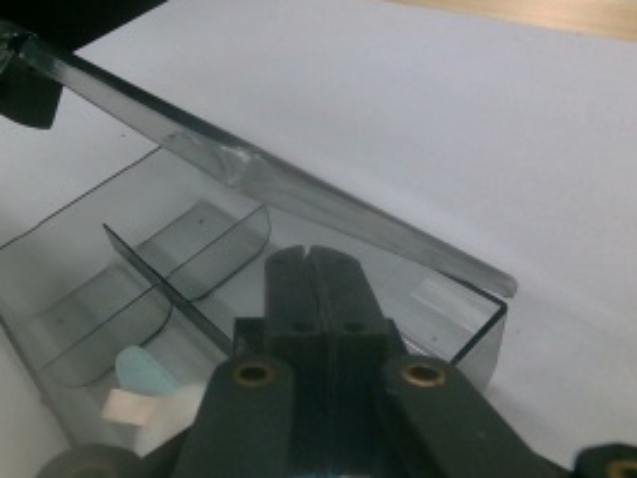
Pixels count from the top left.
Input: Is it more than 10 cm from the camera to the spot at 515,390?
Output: yes
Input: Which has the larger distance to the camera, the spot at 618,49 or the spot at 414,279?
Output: the spot at 618,49
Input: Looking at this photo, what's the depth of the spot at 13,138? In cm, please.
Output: ~39.2 cm
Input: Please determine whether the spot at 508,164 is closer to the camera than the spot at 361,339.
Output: no
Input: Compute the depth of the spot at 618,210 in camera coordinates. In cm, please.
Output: ~24.2 cm
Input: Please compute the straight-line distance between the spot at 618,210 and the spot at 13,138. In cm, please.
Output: ~40.7 cm
